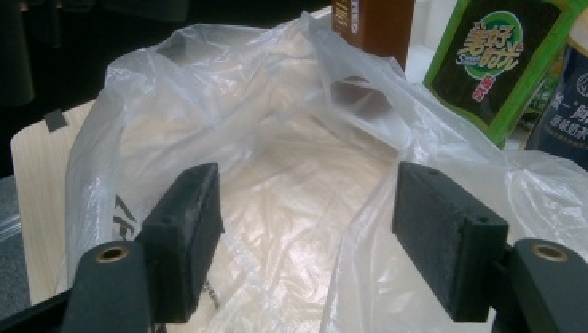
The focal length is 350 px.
What's the z-distance of the point at <21, 289> from the camera? Tell me briefly.
=> Around 98.2 centimeters.
Depth to the point at <180, 276>, please. Tell me briefly.
=> Estimated at 6.8 centimeters.
How far from the camera would you say the point at <490, 239> is? Tell me briefly.
=> Approximately 7.2 centimeters.
How long would a straight line from the point at <368, 99> to the point at <505, 91> be? Tell me briefly.
=> About 9.9 centimeters.
How far is the point at <368, 99> from where the picture was taken? Tell me briefly.
=> Maybe 27.4 centimeters.
